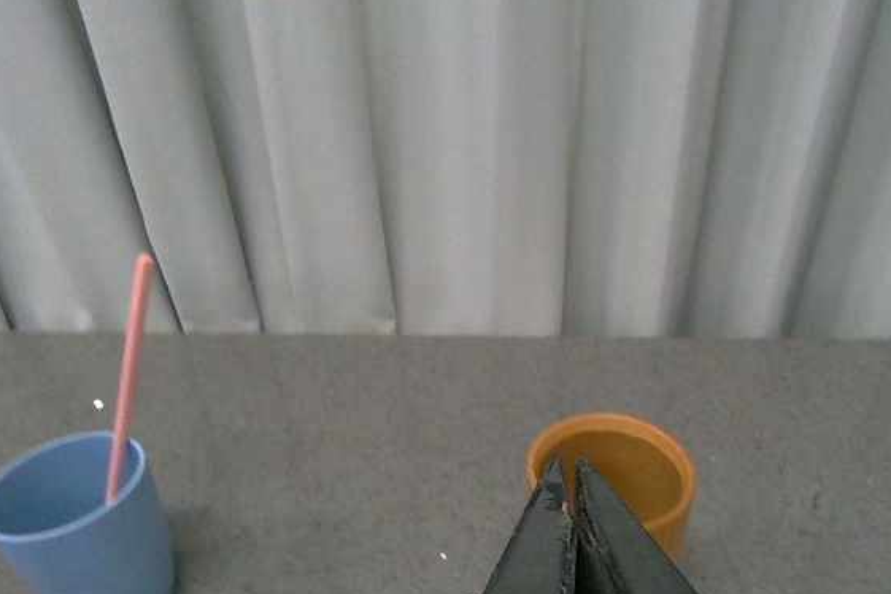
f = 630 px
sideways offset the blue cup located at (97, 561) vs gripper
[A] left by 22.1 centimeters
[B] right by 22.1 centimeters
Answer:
A
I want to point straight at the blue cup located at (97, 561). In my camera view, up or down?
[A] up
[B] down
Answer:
B
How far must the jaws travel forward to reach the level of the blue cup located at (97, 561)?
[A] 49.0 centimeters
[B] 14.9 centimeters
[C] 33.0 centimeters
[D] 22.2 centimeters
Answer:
B
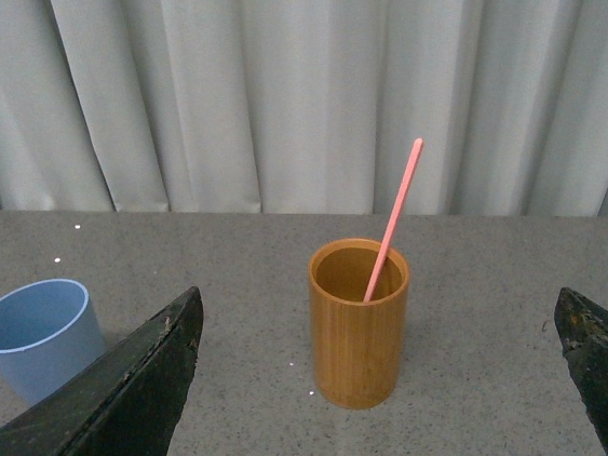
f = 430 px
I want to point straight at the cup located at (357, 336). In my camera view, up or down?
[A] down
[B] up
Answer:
A
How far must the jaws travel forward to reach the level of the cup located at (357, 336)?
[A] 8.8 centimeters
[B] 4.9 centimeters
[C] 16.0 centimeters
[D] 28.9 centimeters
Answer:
C
